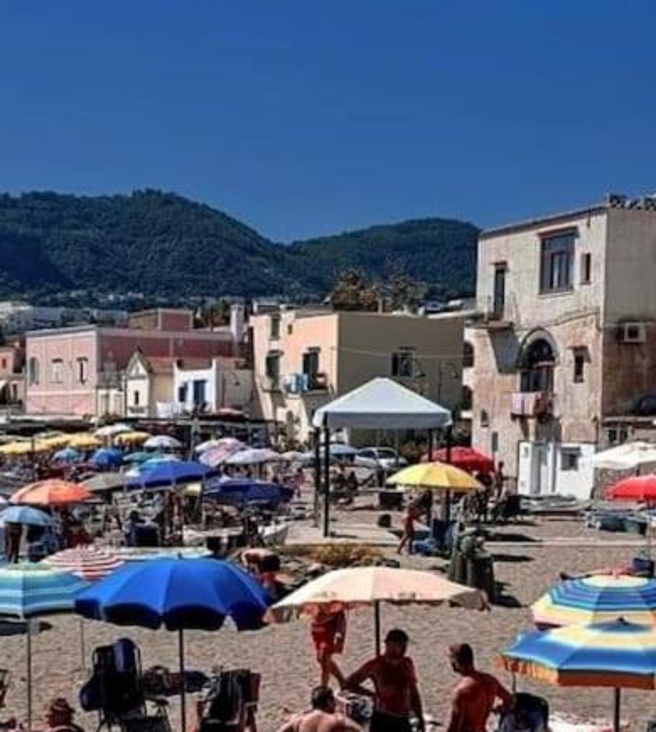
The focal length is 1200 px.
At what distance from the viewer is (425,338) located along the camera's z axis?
203 feet

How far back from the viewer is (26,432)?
75648 millimetres

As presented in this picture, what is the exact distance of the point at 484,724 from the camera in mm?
9126

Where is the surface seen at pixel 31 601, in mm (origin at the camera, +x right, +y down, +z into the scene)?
(-2841, 2256, 11548)

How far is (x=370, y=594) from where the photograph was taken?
1032 cm

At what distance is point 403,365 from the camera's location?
6140 centimetres

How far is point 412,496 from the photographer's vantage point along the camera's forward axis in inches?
1459

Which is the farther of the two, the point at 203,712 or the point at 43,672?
the point at 43,672

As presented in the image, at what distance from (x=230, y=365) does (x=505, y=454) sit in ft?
84.1

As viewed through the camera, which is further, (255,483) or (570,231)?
(570,231)

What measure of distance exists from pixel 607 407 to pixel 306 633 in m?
28.5

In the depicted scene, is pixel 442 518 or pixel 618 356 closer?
pixel 442 518

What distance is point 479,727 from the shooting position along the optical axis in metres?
9.03

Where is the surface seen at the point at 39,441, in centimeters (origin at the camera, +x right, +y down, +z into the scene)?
(-1138, 297, 4768)

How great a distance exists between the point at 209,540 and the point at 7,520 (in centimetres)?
410

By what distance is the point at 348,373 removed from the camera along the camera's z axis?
6038cm

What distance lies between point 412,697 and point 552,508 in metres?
27.2

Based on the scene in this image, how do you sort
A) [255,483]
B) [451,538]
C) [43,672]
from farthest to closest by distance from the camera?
1. [255,483]
2. [451,538]
3. [43,672]

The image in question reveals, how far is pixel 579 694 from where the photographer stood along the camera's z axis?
13.4 meters

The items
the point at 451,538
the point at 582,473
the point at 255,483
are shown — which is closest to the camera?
the point at 451,538

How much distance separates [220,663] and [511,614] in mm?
5473

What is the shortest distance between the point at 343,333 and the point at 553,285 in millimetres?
15525

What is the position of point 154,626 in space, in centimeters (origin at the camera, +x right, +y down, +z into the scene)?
(-145, 218, 1005)
